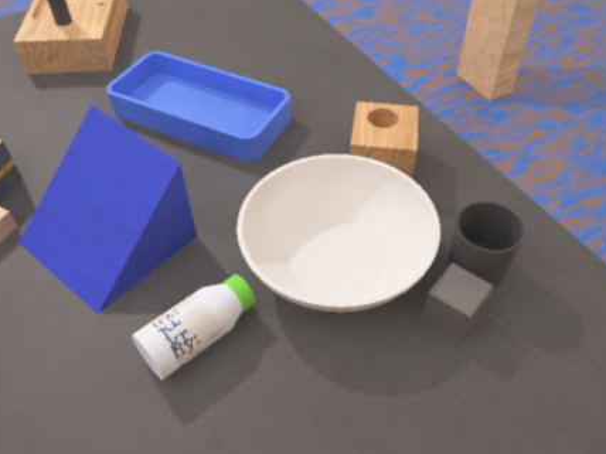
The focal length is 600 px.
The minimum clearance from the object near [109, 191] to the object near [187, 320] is 6.0 centimetres.
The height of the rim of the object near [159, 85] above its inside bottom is 2.8 centimetres.
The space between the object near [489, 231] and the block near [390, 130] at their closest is 8.9 centimetres.
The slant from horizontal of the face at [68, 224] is 40°.
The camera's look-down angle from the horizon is 49°.
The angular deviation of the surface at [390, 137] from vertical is 90°.
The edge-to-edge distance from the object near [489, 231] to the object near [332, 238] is 1.2 centimetres.
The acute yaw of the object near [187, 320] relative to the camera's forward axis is 50°.
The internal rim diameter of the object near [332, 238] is 16.8 centimetres.
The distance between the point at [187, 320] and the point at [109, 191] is 15.0 centimetres.
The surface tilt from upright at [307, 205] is 50°.
